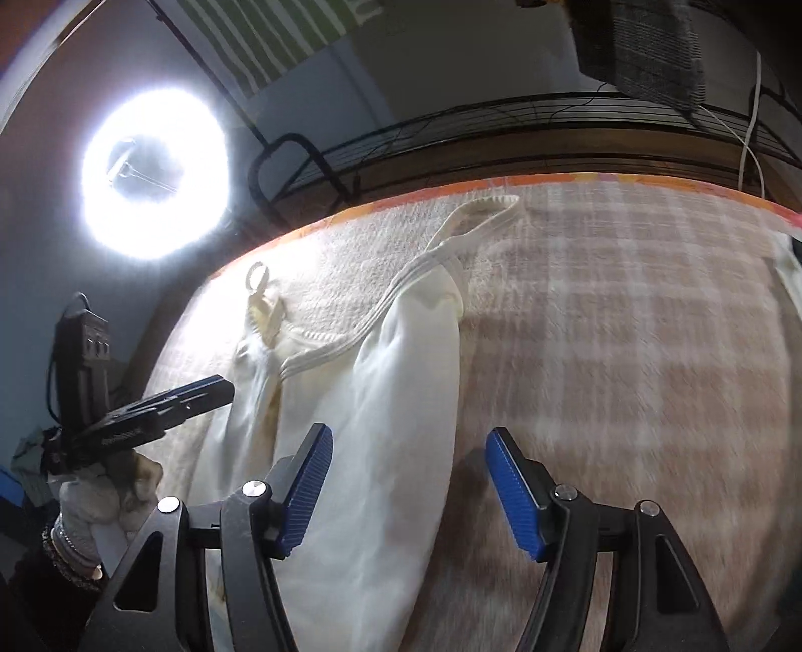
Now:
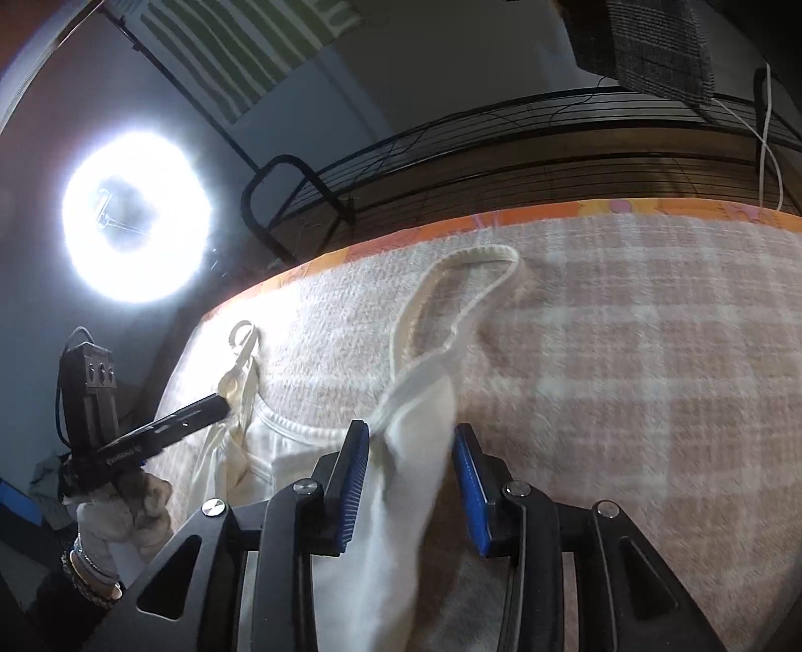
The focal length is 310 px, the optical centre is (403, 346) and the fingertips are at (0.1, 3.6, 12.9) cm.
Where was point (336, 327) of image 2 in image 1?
[366, 259]
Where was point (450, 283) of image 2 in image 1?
[470, 223]
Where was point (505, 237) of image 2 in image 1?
[515, 192]
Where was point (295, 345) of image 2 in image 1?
[323, 278]
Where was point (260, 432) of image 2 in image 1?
[290, 348]
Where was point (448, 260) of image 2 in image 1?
[468, 205]
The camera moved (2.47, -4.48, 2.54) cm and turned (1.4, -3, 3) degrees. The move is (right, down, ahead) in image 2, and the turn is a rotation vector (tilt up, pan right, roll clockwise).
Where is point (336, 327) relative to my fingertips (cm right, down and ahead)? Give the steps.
Same point in image 1: (366, 259)
Lens distortion: small
With the camera's turn undone = (366, 259) rotated by (-1.4, 3, -3) degrees = (378, 269)
Parallax in y = 269 - 327 = -58 px
Pixels from centre = 269 - 346 = -77 px
Depth = (focal length · move down - pixels from centre · move ahead) / parallax = (310 · (-4.48) - (-77) · 2.54) / (-58) = (-1388.8 - (-195.58)) / (-58) = -1193.22 / (-58) = 20.6 cm
Right of the camera = (x - centre x) · depth / focal length = (336 - 403) · 20.6 / 310 = -4.5 cm
Down from the camera = (y - centre y) · depth / focal length = (327 - 346) · 20.6 / 310 = -1.3 cm
Offset = (right, down, depth) - fingertips = (-4.5, -1.3, 20.6) - (0.1, 3.6, 12.9) = (-4.6, -4.9, 7.7) cm
Between the fingers? no
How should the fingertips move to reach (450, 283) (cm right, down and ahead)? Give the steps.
Same point in image 1: (470, 223)
Lens distortion: too large to triangulate
Depth by eye ≈ 16.4 cm
Right of the camera = (x - centre x) · depth / focal length = (450 - 403) · 16.4 / 310 = 2.5 cm
Down from the camera = (y - centre y) · depth / focal length = (283 - 346) · 16.4 / 310 = -3.3 cm
Offset = (right, down, depth) - fingertips = (2.5, -3.3, 16.4) - (0.1, 3.6, 12.9) = (2.4, -6.9, 3.5) cm
Between the fingers? no
